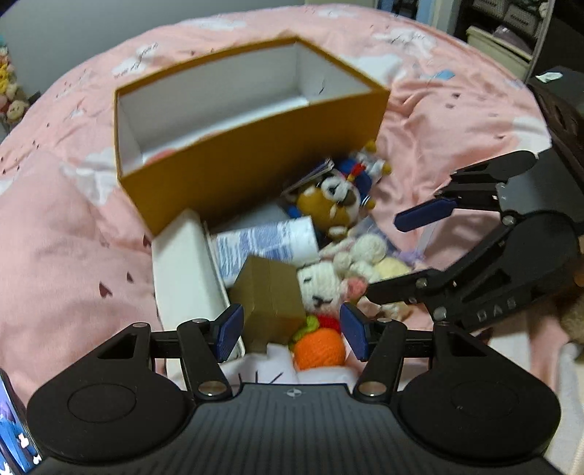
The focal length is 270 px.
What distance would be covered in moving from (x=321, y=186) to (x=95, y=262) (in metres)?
0.231

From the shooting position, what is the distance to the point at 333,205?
0.273 meters

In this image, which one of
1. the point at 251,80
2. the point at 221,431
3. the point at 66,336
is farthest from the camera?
the point at 251,80

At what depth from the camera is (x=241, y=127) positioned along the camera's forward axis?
0.220 m

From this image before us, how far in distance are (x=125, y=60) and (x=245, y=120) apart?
24.65 inches

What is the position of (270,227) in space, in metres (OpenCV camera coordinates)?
(-0.020, -0.015, 0.249)

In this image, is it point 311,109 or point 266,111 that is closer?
point 311,109

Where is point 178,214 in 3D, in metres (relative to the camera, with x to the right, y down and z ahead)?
(-0.118, -0.031, 0.264)

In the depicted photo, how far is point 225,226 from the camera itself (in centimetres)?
28.4

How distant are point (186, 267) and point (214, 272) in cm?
2.5

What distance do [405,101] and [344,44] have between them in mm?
194

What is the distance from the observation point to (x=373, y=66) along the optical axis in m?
0.394

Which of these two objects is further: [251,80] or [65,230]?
[251,80]

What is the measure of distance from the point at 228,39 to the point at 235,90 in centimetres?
44.8

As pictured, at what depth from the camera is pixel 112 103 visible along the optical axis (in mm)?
427

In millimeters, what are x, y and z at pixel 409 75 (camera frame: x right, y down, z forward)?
(206, -298, 383)

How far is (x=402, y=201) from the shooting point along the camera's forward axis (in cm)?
32.1

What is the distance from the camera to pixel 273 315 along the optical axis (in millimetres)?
192

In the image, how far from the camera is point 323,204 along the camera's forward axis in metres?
0.273

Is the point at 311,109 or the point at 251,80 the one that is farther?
the point at 251,80

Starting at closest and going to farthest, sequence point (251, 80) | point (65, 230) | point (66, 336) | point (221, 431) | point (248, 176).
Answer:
point (221, 431) → point (66, 336) → point (65, 230) → point (248, 176) → point (251, 80)

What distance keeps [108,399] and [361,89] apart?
37.1 centimetres

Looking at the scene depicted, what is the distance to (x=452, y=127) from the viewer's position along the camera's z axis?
29.2cm
